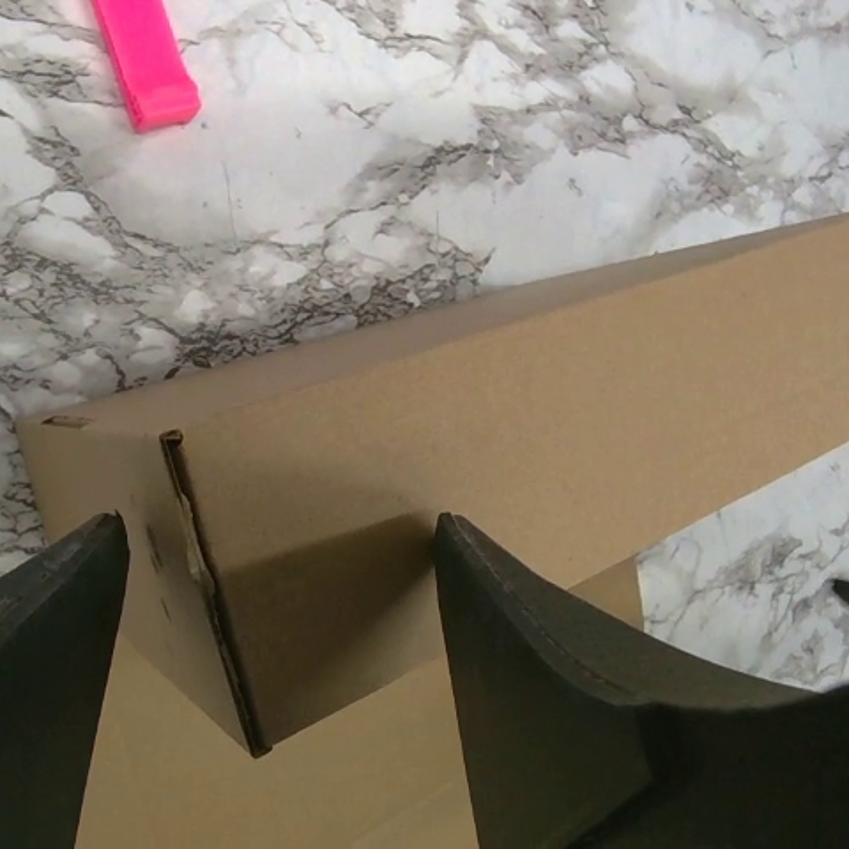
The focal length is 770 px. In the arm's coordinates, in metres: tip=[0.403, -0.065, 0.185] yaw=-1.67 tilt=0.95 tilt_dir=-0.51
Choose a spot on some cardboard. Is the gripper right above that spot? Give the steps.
Cardboard: at (356, 786)
Where the gripper would land: (277, 530)
Offset right in the picture ≈ 0.132 m
Offset up in the picture ≈ -0.160 m
Picture right, in the arm's axes = (cos(yaw), sin(yaw)) = (cos(-1.67), sin(-1.67)) = (-0.099, -0.995)
Picture up, in the arm's axes = (-sin(yaw), cos(yaw)) = (0.995, -0.099)
Move = offset right × picture right + offset up × picture up = 0.132 × (-0.099, -0.995) + (-0.160) × (0.995, -0.099) = (-0.172, -0.116) m
Goal = tip + move = (0.403, -0.065) + (-0.172, -0.116) = (0.231, -0.181) m
Length of the move = √((-0.172)² + (-0.116)²) = 0.207 m
Lined up (within 0.02 m)? 0.207 ≥ 0.02, so no
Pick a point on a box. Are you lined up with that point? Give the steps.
Box: at (570, 407)
Where the gripper would land: (277, 530)
Offset right in the picture ≈ 0.063 m
Offset up in the picture ≈ 0.023 m
Picture right, in the arm's axes = (cos(yaw), sin(yaw)) = (cos(-1.67), sin(-1.67)) = (-0.099, -0.995)
Picture up, in the arm's axes = (-sin(yaw), cos(yaw)) = (0.995, -0.099)
Move = offset right × picture right + offset up × picture up = 0.063 × (-0.099, -0.995) + 0.023 × (0.995, -0.099) = (0.017, -0.065) m
Goal = tip + move = (0.403, -0.065) + (0.017, -0.065) = (0.420, -0.130) m
Length of the move = √(0.017² + (-0.065)²) = 0.067 m
Lined up (within 0.02 m)? 0.067 ≥ 0.02, so no
